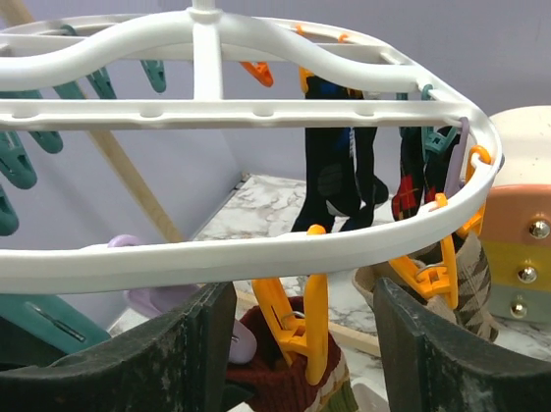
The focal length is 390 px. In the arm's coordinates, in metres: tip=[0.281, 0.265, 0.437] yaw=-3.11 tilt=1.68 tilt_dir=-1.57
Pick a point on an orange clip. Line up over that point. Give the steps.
Orange clip: at (314, 319)
Where the gripper would land: (309, 306)
Offset right in the picture ≈ 0.001 m
Offset up in the picture ≈ -0.002 m
Picture right, in the arm's axes = (cos(yaw), sin(yaw)) = (cos(-3.11), sin(-3.11)) = (-1.000, -0.032)
Picture up, in the arm's axes = (-sin(yaw), cos(yaw)) = (0.032, -1.000)
Move = offset right × picture right + offset up × picture up = 0.001 × (-1.000, -0.032) + (-0.002) × (0.032, -1.000) = (-0.001, 0.002) m
Target = tip + move = (0.281, 0.265) + (-0.001, 0.002) = (0.280, 0.267) m
Length of the move = √((-0.001)² + 0.002²) = 0.002 m
Already lined up (within 0.02 m)? 0.002 < 0.02, so yes
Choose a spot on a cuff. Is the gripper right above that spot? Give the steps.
Cuff: at (285, 387)
Where the gripper would land: (309, 306)
Offset right in the picture ≈ -0.021 m
Offset up in the picture ≈ -0.013 m
Picture right, in the arm's axes = (cos(yaw), sin(yaw)) = (cos(-3.11), sin(-3.11)) = (-1.000, -0.032)
Picture up, in the arm's axes = (-sin(yaw), cos(yaw)) = (0.032, -1.000)
Move = offset right × picture right + offset up × picture up = -0.021 × (-1.000, -0.032) + (-0.013) × (0.032, -1.000) = (0.021, 0.014) m
Target = tip + move = (0.281, 0.265) + (0.021, 0.014) = (0.302, 0.279) m
Length of the move = √(0.021² + 0.014²) = 0.025 m
Lined up (within 0.02 m)? 0.025 ≥ 0.02, so no
